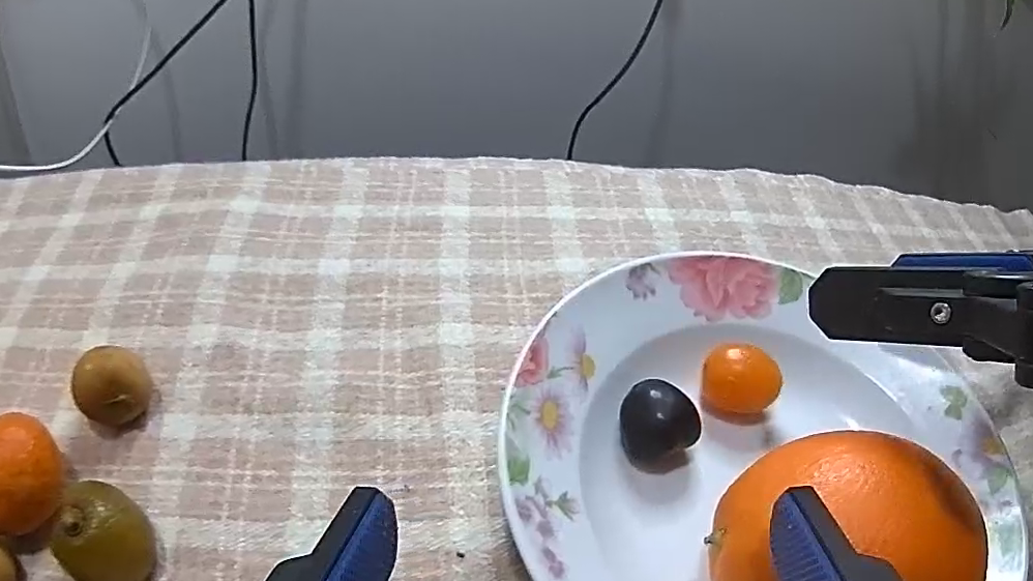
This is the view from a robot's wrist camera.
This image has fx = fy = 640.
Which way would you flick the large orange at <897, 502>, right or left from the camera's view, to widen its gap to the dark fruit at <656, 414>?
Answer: right
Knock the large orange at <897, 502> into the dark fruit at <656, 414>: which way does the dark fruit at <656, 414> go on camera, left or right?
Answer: left
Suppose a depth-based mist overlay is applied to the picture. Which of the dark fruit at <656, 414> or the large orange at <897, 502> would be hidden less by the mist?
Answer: the large orange
